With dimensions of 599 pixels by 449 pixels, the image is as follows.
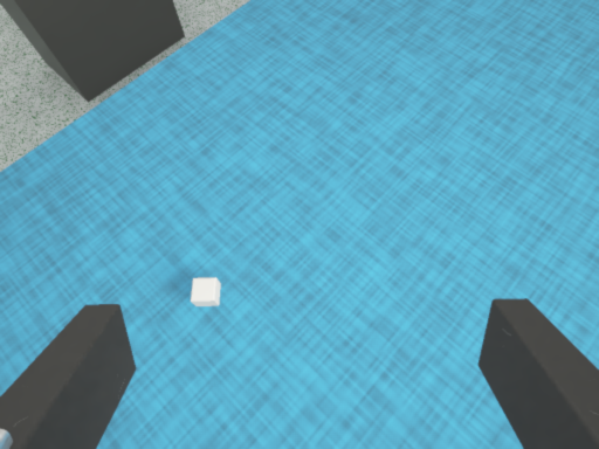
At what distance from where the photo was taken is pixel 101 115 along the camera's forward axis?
43.5cm

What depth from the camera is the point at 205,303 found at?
33.1 cm

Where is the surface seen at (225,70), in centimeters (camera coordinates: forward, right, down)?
(45.7, -8.5, -17.7)

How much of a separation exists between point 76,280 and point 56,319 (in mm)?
36

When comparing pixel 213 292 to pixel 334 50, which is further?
pixel 334 50

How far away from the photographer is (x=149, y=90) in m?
0.448

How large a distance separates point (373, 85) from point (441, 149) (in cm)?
10.6

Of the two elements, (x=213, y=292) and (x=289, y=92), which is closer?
(x=213, y=292)

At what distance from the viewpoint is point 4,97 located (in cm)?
168.8

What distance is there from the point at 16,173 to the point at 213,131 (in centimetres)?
20.3

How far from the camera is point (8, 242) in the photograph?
37.2 cm

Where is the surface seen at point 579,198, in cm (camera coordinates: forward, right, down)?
(37.3, 26.3, -2.5)

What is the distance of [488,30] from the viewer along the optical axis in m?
0.472

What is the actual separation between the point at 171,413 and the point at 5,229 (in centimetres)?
24.0

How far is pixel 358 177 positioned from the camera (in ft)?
1.282

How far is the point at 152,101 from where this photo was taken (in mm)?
441

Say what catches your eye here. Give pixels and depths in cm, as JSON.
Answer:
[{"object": "cube", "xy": [205, 291], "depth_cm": 32.6}]

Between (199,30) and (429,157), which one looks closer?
(429,157)
